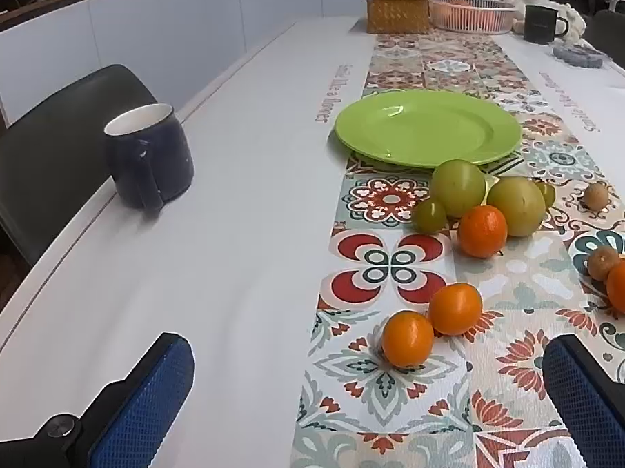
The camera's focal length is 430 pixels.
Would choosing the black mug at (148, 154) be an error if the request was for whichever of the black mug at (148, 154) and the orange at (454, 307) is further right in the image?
yes
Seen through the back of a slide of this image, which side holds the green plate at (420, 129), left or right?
left
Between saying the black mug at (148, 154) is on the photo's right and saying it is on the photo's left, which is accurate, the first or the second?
the second
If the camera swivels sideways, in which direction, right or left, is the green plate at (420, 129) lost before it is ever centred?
left
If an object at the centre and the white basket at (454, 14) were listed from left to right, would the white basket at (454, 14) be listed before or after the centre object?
after
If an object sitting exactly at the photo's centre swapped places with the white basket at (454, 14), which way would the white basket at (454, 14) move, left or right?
left
